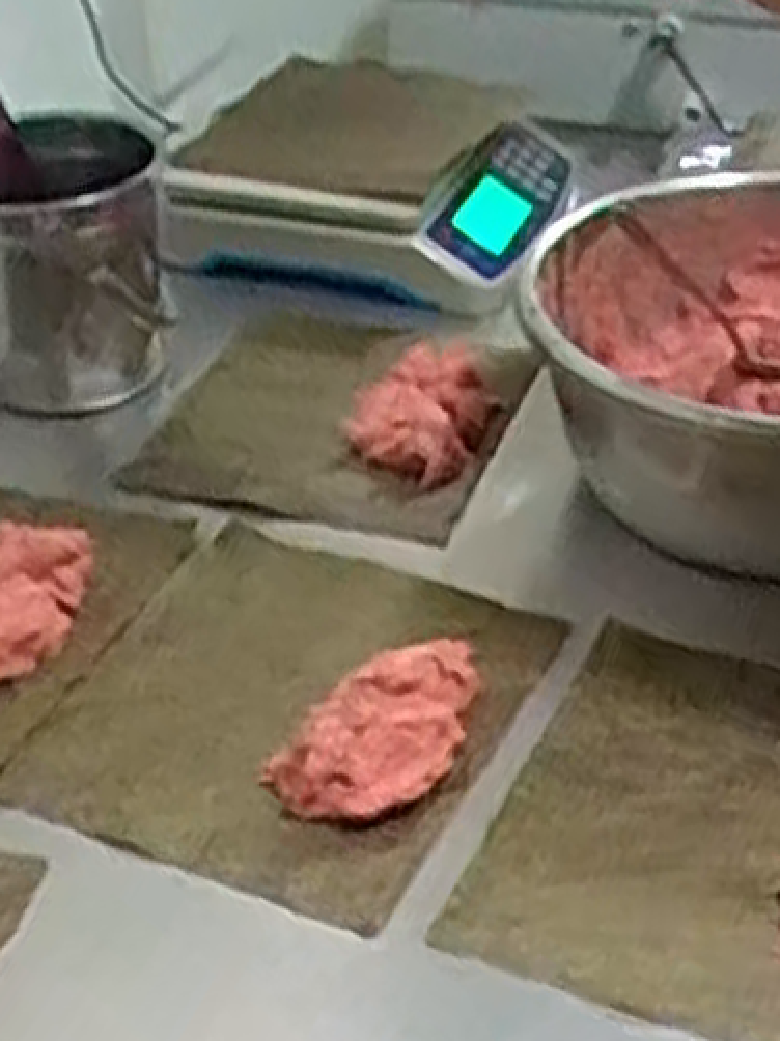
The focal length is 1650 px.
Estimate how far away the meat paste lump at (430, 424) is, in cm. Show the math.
Endpoints: (460, 342), (393, 475)
Actual span ≈ 8.3 cm
Apparent span = √((460 − 393)² + (475 − 342)²) = 149 px
Distance = focal length × actual span ÷ apparent span = 1650 × 8.3 ÷ 149 = 91.9 cm
